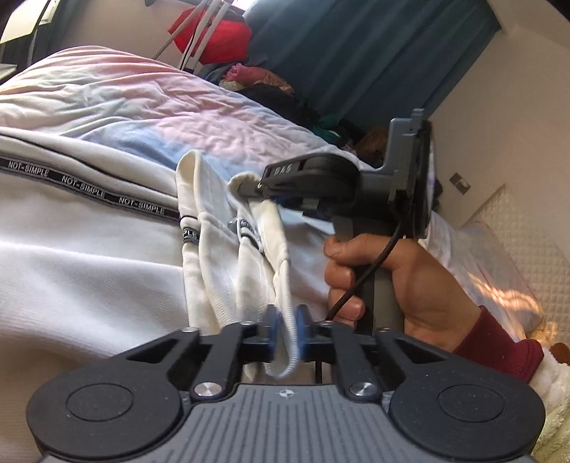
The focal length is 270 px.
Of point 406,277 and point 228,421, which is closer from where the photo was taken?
point 228,421

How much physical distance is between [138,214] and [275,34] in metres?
1.538

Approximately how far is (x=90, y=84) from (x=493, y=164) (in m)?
1.987

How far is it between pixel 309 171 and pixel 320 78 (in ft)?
5.432

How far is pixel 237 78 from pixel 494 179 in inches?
65.11

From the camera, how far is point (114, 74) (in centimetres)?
31.1

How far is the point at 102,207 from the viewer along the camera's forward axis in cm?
16.3

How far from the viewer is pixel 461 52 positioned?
51.77 inches

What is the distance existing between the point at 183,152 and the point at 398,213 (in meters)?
0.265

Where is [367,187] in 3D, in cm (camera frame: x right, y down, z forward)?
(5.6, -4.4, 17.9)

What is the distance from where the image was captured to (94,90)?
257mm

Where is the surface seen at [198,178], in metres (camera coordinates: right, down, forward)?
(-0.070, -0.055, 0.197)

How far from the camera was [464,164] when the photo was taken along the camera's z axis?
1.501 meters

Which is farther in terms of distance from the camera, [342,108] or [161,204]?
[342,108]

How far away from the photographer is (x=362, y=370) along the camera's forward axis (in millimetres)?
70

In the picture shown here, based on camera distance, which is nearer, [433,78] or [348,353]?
[348,353]

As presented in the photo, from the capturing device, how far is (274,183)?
0.687 ft

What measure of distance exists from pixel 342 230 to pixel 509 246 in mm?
1494

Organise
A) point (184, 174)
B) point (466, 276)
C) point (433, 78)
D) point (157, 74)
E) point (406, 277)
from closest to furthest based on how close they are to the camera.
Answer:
point (406, 277)
point (184, 174)
point (157, 74)
point (466, 276)
point (433, 78)

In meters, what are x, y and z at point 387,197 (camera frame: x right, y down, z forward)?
(0.070, -0.036, 0.175)

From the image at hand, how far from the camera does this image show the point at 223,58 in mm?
1022

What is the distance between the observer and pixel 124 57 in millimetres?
351

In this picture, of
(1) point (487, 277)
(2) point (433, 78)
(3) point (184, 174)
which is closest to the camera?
(3) point (184, 174)
